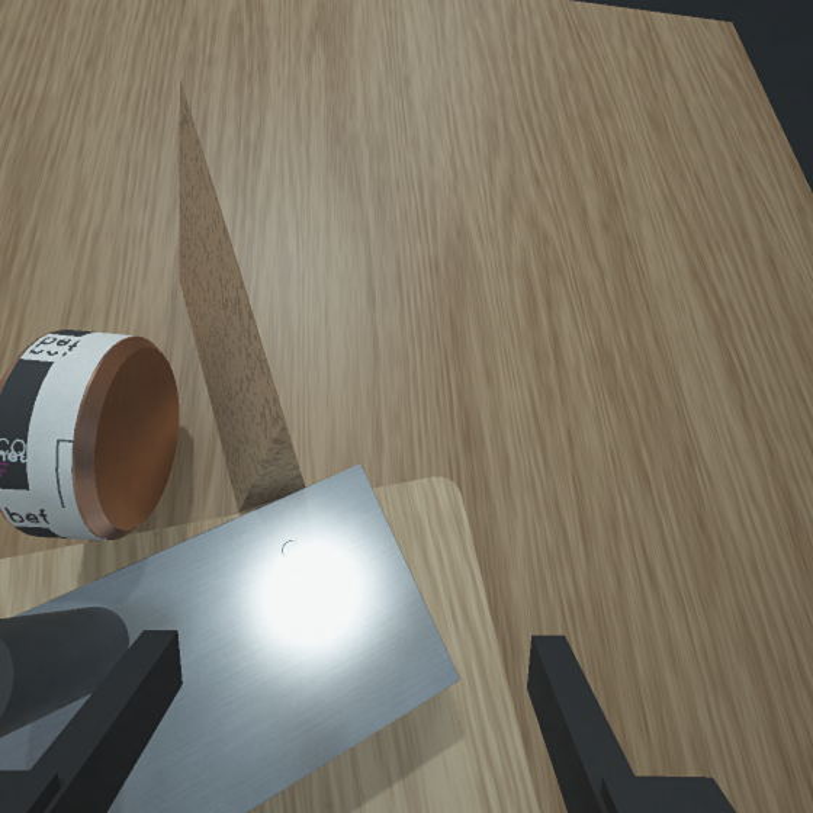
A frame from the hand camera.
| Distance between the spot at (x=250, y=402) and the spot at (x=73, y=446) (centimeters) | 5.8 |
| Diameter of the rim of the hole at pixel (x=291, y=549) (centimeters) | 0.8 |
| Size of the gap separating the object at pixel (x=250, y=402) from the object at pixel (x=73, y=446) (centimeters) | 1.6 |
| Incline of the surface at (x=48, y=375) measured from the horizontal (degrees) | 12 |
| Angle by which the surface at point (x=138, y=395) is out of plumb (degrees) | 0 |
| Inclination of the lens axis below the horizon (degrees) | 68 |
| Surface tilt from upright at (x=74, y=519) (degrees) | 29 |
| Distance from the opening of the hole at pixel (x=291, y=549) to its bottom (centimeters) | 0.6 |
